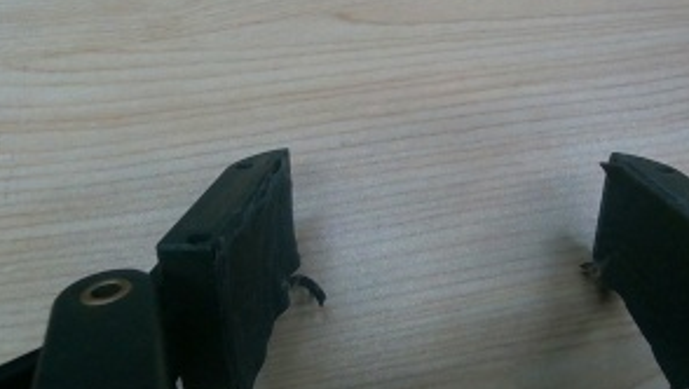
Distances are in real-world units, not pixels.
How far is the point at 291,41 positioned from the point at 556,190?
76 mm

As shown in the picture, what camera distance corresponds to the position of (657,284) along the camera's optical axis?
72mm

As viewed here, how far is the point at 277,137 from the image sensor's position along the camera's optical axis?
121 millimetres

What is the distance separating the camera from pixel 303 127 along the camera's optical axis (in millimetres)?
121

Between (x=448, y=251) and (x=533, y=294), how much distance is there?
19mm

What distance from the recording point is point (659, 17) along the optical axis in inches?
5.01

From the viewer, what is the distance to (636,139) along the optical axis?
0.112 meters

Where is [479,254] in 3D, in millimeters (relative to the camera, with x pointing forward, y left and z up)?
(104, -28, -12)

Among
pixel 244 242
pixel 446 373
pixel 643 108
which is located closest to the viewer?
pixel 244 242

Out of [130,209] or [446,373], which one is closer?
[446,373]

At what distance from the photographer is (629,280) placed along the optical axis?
7.9cm

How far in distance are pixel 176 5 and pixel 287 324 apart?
0.306 ft

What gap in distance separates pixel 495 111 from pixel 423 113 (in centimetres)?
1.8

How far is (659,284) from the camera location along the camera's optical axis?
72mm

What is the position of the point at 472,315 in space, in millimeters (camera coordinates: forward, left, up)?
(99, -25, -24)

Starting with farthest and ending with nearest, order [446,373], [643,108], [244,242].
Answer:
[643,108] → [446,373] → [244,242]

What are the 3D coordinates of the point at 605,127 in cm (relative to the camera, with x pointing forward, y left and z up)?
(11.4, -6.2, 1.6)

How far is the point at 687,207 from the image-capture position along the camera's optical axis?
0.067m

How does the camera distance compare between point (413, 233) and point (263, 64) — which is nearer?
point (413, 233)

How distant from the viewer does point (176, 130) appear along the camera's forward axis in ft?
0.407

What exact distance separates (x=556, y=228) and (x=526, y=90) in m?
0.037

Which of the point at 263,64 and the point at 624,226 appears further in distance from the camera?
the point at 263,64

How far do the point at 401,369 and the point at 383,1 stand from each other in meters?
0.095
